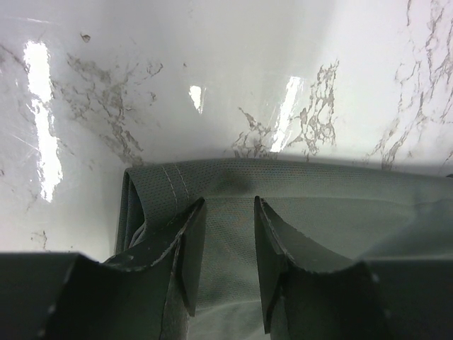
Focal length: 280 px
Q1. Please tell me the depth of the grey cloth at [347, 208] as seen from the camera. Report lengths in m. Roughly is fine. Just the number.
A1. 0.20

Q2. What's the lateral misalignment of the grey cloth at [347, 208] relative to the jaws? Report lengths in m. Roughly is fine. Just the number. Use signs: + is right.
A2. 0.09

